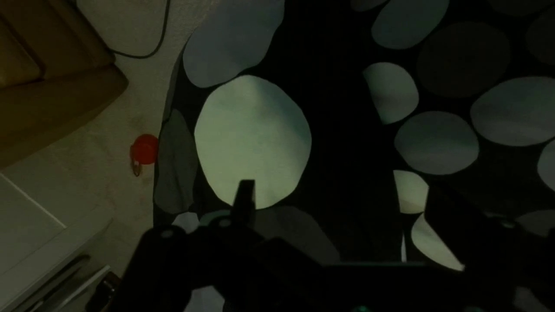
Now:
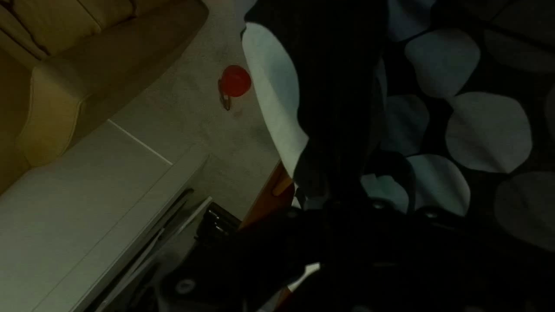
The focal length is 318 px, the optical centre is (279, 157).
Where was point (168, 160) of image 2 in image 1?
[61, 223]
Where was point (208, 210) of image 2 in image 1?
[103, 281]
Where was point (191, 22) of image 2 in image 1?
[106, 91]
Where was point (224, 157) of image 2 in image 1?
[129, 222]
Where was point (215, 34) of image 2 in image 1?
[132, 104]
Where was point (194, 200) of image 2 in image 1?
[89, 269]
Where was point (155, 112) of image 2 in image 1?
[58, 168]
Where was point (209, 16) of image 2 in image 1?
[128, 87]
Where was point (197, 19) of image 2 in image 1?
[114, 89]
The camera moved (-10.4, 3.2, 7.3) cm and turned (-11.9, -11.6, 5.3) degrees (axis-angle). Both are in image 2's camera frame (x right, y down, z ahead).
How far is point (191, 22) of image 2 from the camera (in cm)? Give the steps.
Same point in image 1: (106, 91)
Lens distortion: small
Without the rotation = (106, 91) rotated by (11.9, 11.6, -5.3) degrees = (167, 41)
Parallax in x = 167 - 191 = -24 px
Pixels from centre = 167 - 279 = -112 px
Depth = (focal length * move right - pixels from centre * move ahead) / parallax = (318 * (-10.4) - (-112) * 7.3) / (-24) = (-3307.2 - (-817.6)) / (-24) = -2489.6 / (-24) = 103.7 cm
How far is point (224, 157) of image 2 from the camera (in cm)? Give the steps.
Same point in image 1: (129, 222)
Lens distortion: small
Without the rotation = (129, 222) rotated by (11.9, 11.6, -5.3) degrees = (207, 162)
Parallax in x = 207 - 224 = -17 px
Pixels from centre = 207 - 279 = -72 px
Depth = (focal length * move right - pixels from centre * move ahead) / parallax = (318 * (-10.4) - (-72) * 7.3) / (-17) = (-3307.2 - (-525.6)) / (-17) = -2781.6 / (-17) = 163.6 cm
